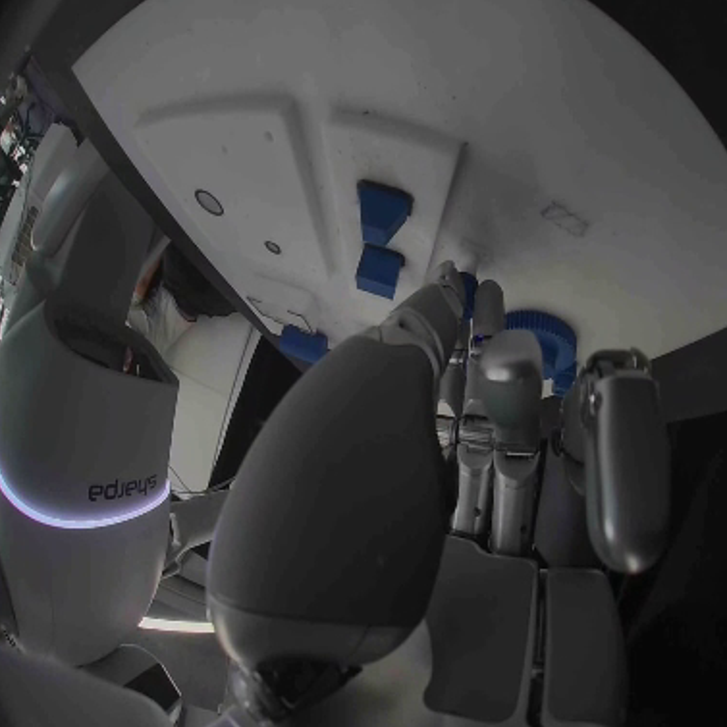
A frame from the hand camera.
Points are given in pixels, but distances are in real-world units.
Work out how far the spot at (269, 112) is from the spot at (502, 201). 100 mm.
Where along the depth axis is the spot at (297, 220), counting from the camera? 141 mm.
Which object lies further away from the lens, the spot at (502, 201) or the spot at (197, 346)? The spot at (197, 346).
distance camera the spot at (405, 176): 91 mm.
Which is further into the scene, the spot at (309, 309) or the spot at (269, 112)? The spot at (309, 309).
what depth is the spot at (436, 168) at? 83 mm.
